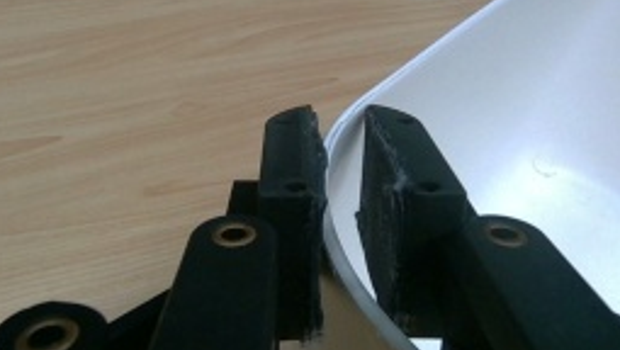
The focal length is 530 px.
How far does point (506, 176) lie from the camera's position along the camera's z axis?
0.900ft

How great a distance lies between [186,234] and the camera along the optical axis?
10.05 inches

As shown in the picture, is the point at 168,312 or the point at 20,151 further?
the point at 20,151

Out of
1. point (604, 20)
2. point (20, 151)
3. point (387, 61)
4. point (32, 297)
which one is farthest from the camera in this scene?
point (387, 61)

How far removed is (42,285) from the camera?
0.227m

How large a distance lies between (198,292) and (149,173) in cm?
22.8

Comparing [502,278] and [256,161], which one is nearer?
[502,278]

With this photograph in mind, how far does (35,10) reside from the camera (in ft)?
1.198

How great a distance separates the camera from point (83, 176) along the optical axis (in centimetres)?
27.0

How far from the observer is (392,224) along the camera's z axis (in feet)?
0.270

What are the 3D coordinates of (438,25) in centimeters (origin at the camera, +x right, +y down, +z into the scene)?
(10.4, -12.2, 42.5)

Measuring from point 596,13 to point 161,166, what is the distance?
9.08 inches

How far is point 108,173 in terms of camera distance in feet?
0.898

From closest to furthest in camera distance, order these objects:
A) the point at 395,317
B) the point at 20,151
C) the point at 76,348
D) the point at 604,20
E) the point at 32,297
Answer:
the point at 76,348 < the point at 395,317 < the point at 32,297 < the point at 604,20 < the point at 20,151

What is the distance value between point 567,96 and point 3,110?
0.309 m

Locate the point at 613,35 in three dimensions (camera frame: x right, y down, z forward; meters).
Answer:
(0.148, -0.068, 0.258)

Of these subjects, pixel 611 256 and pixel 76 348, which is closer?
pixel 76 348

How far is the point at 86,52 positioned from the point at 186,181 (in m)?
0.135

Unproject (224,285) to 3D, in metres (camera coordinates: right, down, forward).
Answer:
(-0.010, 0.013, 0.063)

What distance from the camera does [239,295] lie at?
0.201ft

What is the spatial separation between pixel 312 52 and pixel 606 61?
186mm

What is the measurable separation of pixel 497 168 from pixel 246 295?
23.1 centimetres

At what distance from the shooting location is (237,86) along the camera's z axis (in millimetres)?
337
